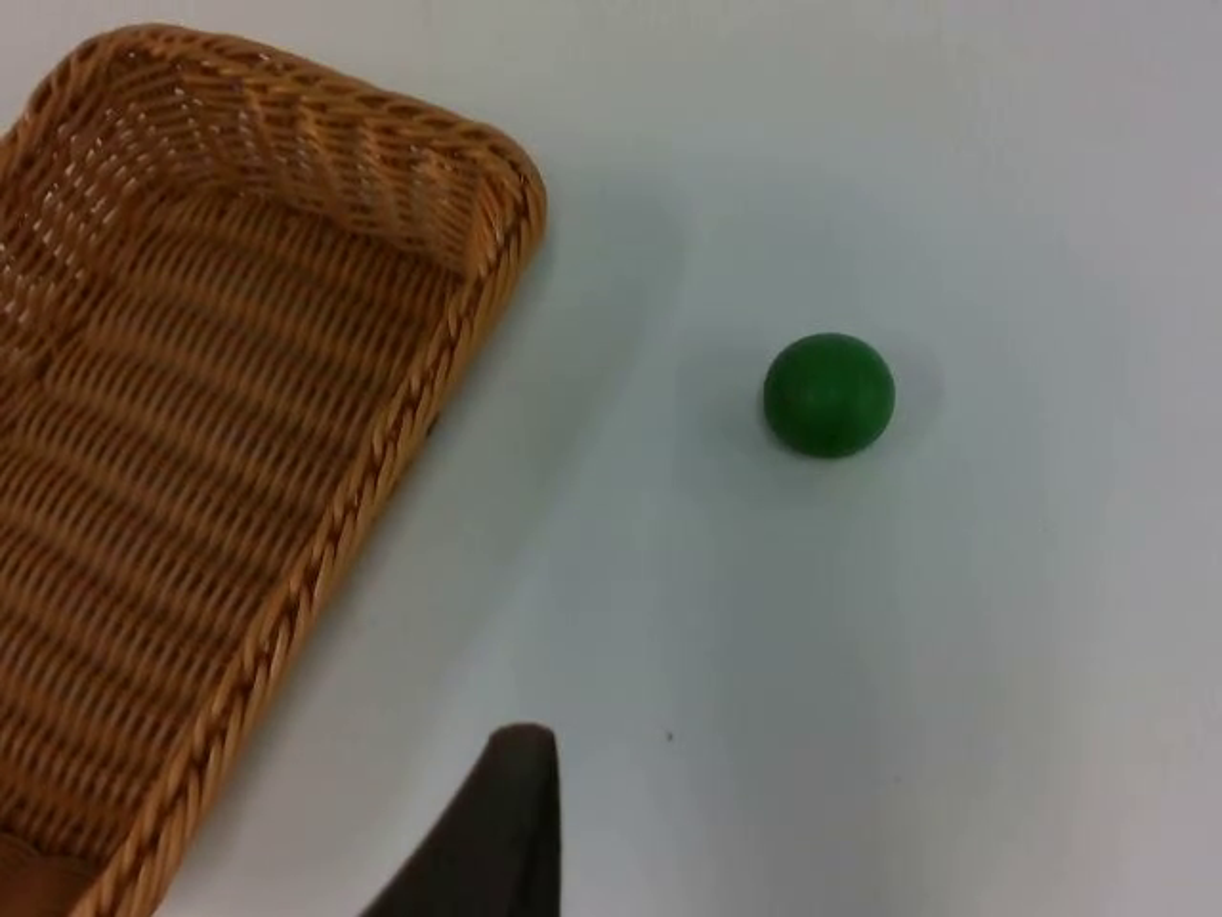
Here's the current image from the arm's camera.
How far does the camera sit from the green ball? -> It's 38.2 cm away.
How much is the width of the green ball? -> I'd estimate 4.4 cm.
